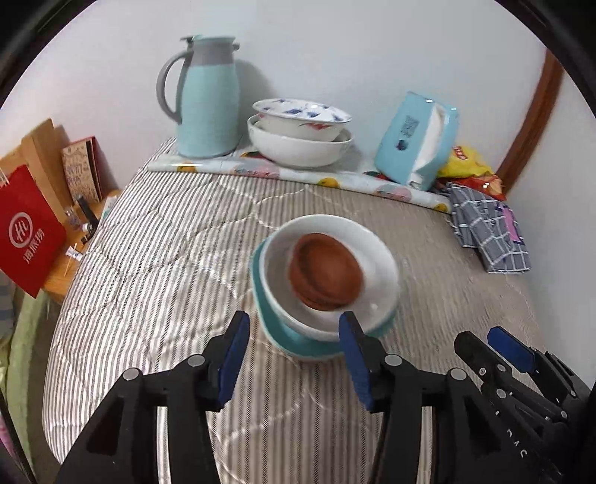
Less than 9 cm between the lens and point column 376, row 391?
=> Yes.
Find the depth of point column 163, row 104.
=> Around 27.2 cm.
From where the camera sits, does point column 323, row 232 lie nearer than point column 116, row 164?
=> Yes.
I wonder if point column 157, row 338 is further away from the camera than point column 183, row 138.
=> No.
